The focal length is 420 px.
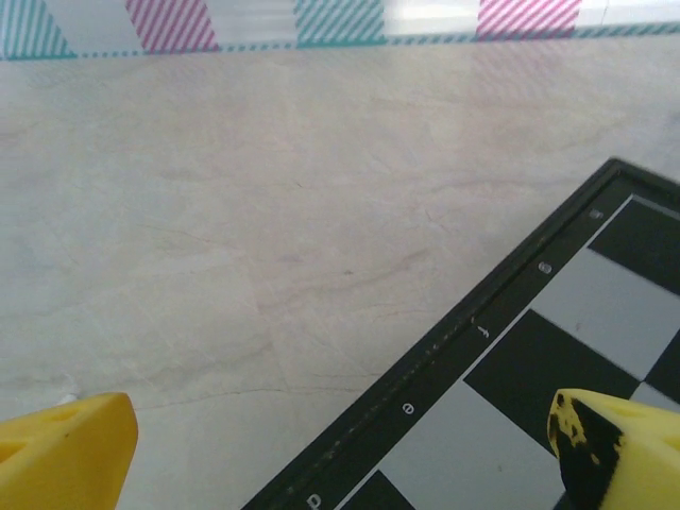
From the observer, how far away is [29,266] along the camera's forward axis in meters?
0.250

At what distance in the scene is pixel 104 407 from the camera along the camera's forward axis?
0.082 m

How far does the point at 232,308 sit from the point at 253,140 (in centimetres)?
14.6

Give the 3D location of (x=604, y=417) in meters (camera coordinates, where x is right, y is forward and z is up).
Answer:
(0.049, 0.075, -0.029)

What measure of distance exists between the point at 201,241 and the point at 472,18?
33.3 centimetres

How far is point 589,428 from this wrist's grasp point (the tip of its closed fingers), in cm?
4.9

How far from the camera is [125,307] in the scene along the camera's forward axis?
223 millimetres

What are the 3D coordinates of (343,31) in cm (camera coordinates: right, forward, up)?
(0.9, 41.4, 22.5)

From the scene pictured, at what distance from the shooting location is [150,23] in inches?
17.02

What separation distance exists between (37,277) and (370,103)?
0.837 feet

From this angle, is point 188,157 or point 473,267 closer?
point 473,267

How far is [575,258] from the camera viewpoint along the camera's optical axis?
164 millimetres

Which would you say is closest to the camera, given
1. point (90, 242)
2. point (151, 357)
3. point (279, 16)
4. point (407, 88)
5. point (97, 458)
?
point (97, 458)

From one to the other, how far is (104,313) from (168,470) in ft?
0.312

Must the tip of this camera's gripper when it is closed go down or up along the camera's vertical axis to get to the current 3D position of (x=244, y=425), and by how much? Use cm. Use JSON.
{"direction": "down", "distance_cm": 3.7}

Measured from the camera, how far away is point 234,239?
9.71 inches

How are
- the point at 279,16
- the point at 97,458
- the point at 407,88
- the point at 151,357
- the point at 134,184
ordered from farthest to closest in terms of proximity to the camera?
the point at 279,16 → the point at 407,88 → the point at 134,184 → the point at 151,357 → the point at 97,458

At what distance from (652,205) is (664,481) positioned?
0.508 feet

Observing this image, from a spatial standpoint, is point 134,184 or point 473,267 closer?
point 473,267

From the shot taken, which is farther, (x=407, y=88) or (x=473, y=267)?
(x=407, y=88)

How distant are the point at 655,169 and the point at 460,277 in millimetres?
147

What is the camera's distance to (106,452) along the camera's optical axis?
8.3 cm

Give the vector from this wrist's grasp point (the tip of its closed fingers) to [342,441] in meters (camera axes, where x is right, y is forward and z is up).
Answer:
(0.001, 0.037, -0.023)

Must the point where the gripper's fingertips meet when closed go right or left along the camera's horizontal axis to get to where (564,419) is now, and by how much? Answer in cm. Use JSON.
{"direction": "right", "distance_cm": 4.7}

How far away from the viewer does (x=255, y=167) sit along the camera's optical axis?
0.288m

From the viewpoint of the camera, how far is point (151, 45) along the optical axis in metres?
0.450

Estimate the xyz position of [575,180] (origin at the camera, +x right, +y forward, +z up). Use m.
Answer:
(0.145, 0.250, 0.046)
